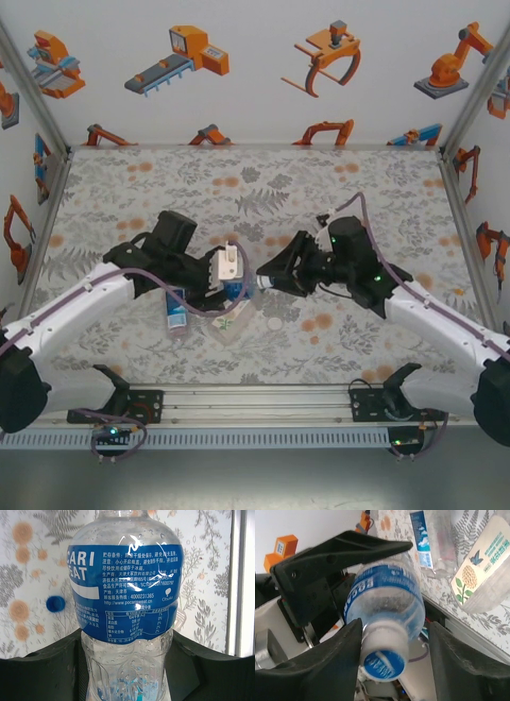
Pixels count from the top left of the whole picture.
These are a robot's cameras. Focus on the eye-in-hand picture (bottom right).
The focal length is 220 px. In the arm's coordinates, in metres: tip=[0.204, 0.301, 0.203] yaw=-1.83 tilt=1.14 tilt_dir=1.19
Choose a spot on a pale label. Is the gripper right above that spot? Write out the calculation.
Pale label: pixel (500, 557)
Going straight down, the gripper lands at: (395, 624)
Gap right in the image ≈ -0.037 m (measured parallel to the ground, though from here the point appears right of the landing spot)
Gap up in the image ≈ -0.004 m
Image right, in the arm's axes = (cos(yaw), sin(yaw)) = (cos(-1.83), sin(-1.83)) = (-0.256, -0.967)
Image up, in the arm's axes = (-sin(yaw), cos(yaw)) = (0.967, -0.256)
Move = gap right · image right + gap up · image up = -0.037 · (-0.256, -0.967) + (-0.004) · (0.967, -0.256) = (0.006, 0.037) m
New position = tip + move = (0.204, 0.301) + (0.006, 0.037) = (0.210, 0.338) m
Distance to move = √(0.006² + 0.037²) = 0.037 m
Lined up (within 0.02 m)? 0.037 ≥ 0.02, so no
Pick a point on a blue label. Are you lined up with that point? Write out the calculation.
Blue label: pixel (420, 533)
Going straight down, the gripper lands at: (395, 624)
Gap right in the image ≈ -0.188 m (measured parallel to the ground, though from here the point appears right of the landing spot)
Gap up in the image ≈ -0.051 m (measured parallel to the ground, though from here the point appears above the landing spot)
Image right, in the arm's axes = (cos(yaw), sin(yaw)) = (cos(-1.83), sin(-1.83)) = (-0.256, -0.967)
Image up, in the arm's axes = (-sin(yaw), cos(yaw)) = (0.967, -0.256)
Move = gap right · image right + gap up · image up = -0.188 · (-0.256, -0.967) + (-0.051) · (0.967, -0.256) = (-0.001, 0.195) m
New position = tip + move = (0.204, 0.301) + (-0.001, 0.195) = (0.203, 0.496) m
Distance to move = √((-0.001)² + 0.195²) = 0.195 m
Lined up (within 0.02 m)? 0.195 ≥ 0.02, so no
